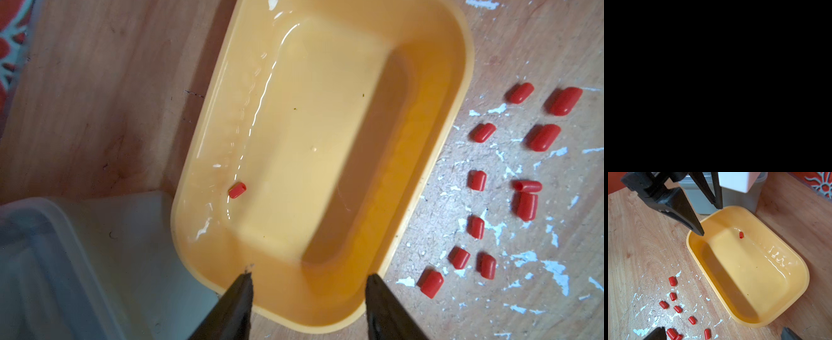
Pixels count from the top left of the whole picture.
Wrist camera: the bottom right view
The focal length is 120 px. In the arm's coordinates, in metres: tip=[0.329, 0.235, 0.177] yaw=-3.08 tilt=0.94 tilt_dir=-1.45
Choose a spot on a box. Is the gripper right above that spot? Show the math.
Box: pixel (804, 281)
Going straight down, the gripper lands at: (732, 333)
Offset right in the picture ≈ 0.132 m
Offset up in the picture ≈ 0.078 m
Picture right, in the arm's axes = (cos(yaw), sin(yaw)) = (cos(-3.08), sin(-3.08)) = (-0.998, -0.062)
Picture up, in the arm's axes = (-sin(yaw), cos(yaw)) = (0.062, -0.998)
Move = offset right · picture right + offset up · picture up = 0.132 · (-0.998, -0.062) + 0.078 · (0.062, -0.998) = (-0.127, -0.086) m
New position = tip + move = (0.329, 0.235) + (-0.127, -0.086) = (0.202, 0.149) m
Length of the move = √((-0.127)² + (-0.086)²) = 0.153 m
Lined up (within 0.02 m)? 0.153 ≥ 0.02, so no
